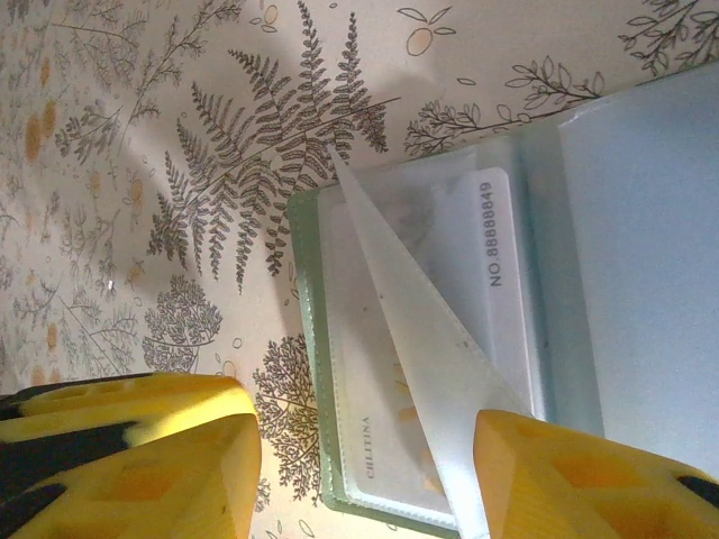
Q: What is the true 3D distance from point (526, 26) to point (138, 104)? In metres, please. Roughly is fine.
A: 0.21 m.
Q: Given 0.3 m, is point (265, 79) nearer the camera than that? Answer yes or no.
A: Yes.
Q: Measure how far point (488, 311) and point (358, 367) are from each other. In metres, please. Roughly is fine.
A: 0.05 m.
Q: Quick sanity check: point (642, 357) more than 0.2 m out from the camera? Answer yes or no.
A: No.
